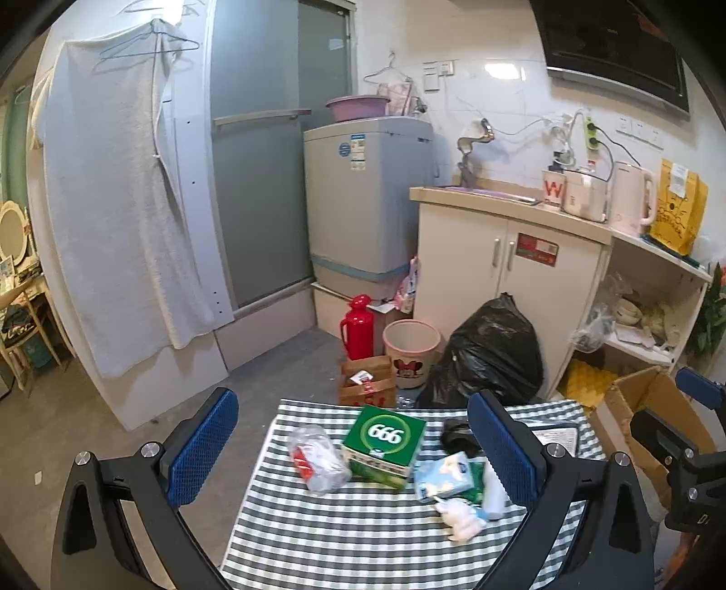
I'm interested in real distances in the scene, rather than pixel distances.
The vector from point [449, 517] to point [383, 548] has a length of 3.5 inches.
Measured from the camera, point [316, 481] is 12.5 inches away.
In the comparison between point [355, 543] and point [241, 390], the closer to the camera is point [355, 543].
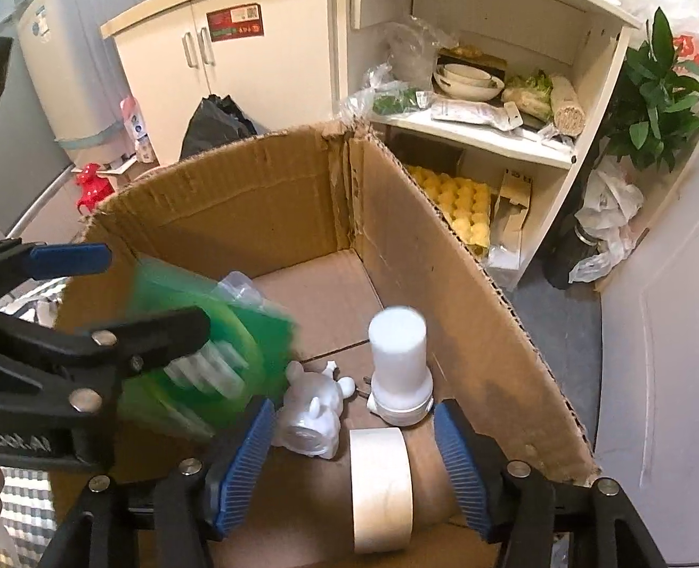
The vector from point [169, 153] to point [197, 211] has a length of 34.5 inches.
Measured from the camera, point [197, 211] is 9.6 inches away.
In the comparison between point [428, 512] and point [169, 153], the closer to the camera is point [428, 512].
